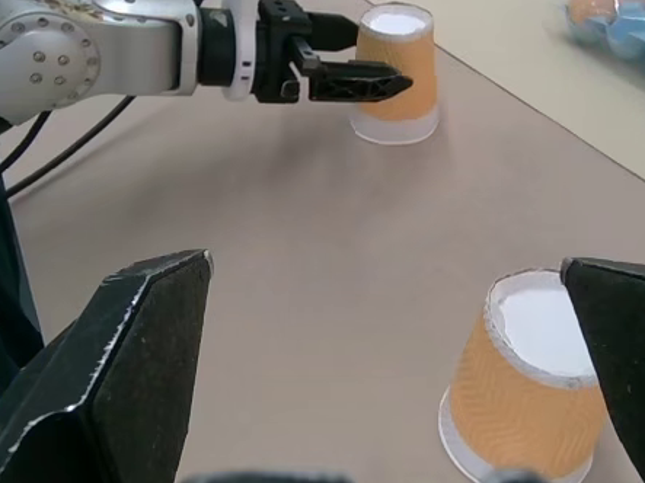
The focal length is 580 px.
<question>Please report the distance between the lens and the surface at (155,120). Report lengths in centimetres. Tell me briefly.</question>
<answer>The z-distance from the camera to the surface at (155,120) is 46.4 cm.</answer>
<question>Please report the distance between the lens and the surface at (240,310). Report lengths in centimetres. Tell me briefly.</question>
<answer>The z-distance from the camera to the surface at (240,310) is 31.9 cm.</answer>
<question>Please report the distance between the lens and the surface at (302,303). Report lengths in centimetres. Tell me briefly.</question>
<answer>The z-distance from the camera to the surface at (302,303) is 32.1 cm.</answer>
<question>Please report the distance between the lens and the surface at (420,221). Report lengths in centimetres. Tell me briefly.</question>
<answer>The z-distance from the camera to the surface at (420,221) is 36.8 cm.</answer>
<question>Please report the distance between the lens and the surface at (572,98). Report lengths in centimetres. Tell me briefly.</question>
<answer>The z-distance from the camera to the surface at (572,98) is 47.0 cm.</answer>
